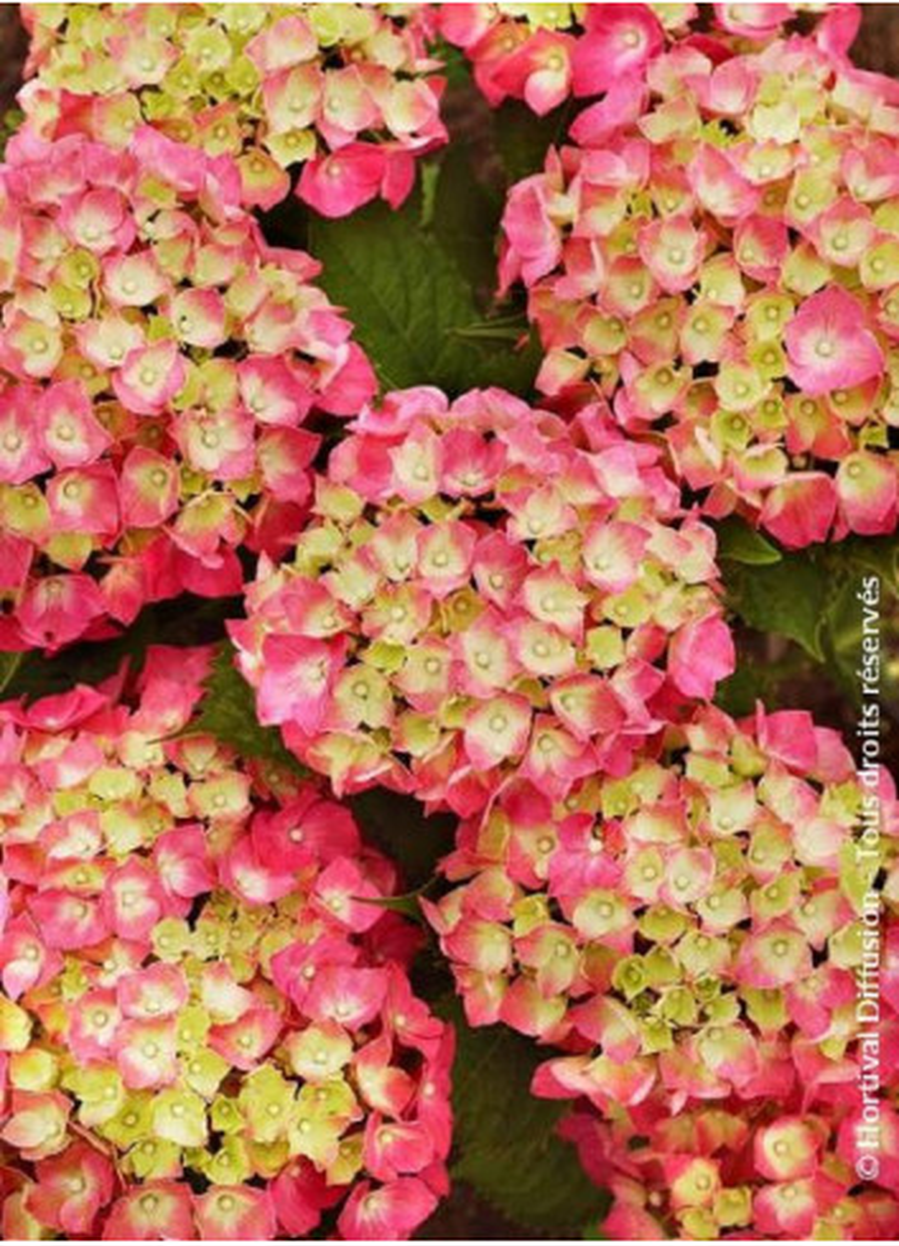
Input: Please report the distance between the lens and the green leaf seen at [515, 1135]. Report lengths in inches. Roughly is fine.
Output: Roughly 40 in from the viewpoint.
